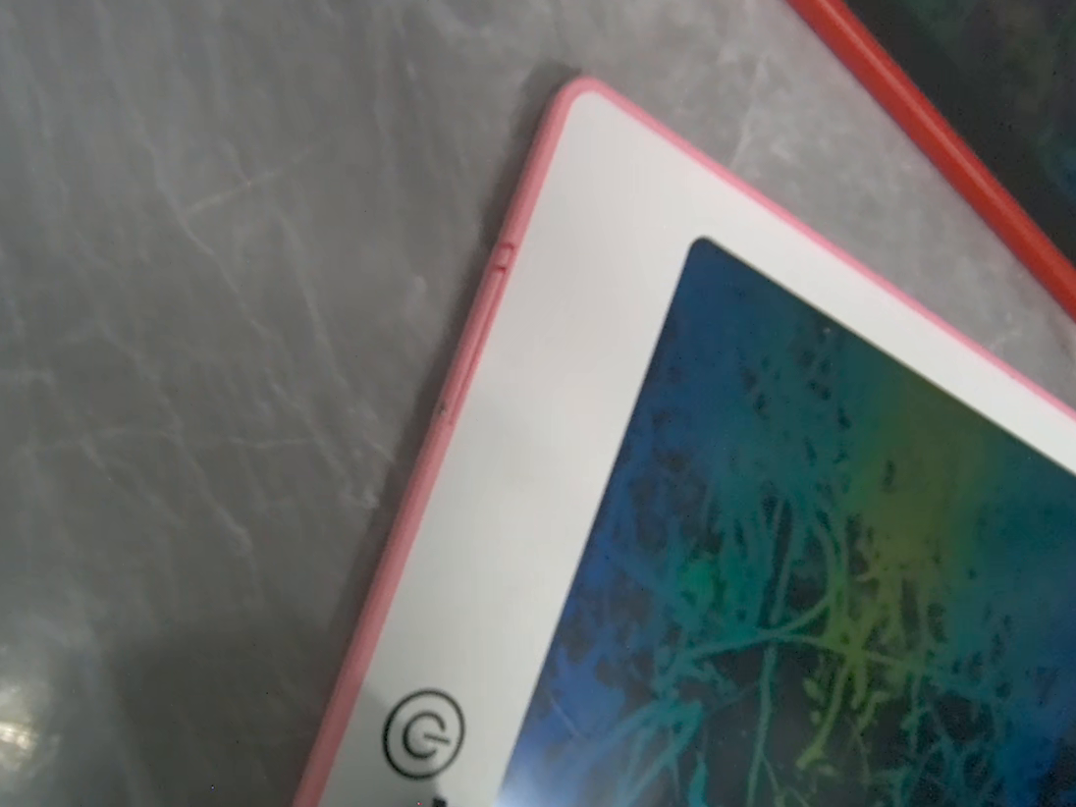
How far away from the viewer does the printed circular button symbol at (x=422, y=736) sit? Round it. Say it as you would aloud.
four inches

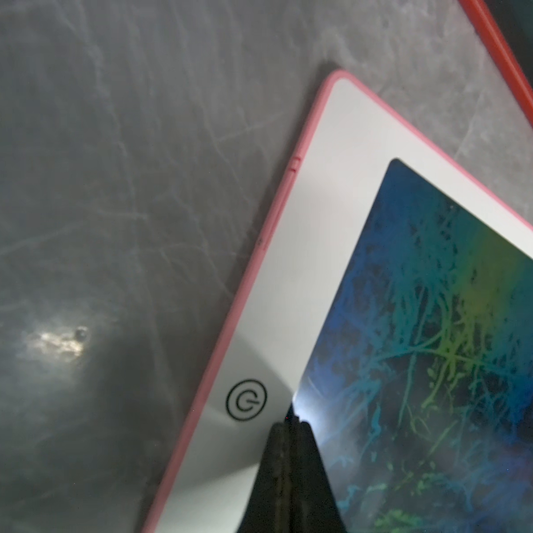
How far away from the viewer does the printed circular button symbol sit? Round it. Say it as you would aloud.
three inches

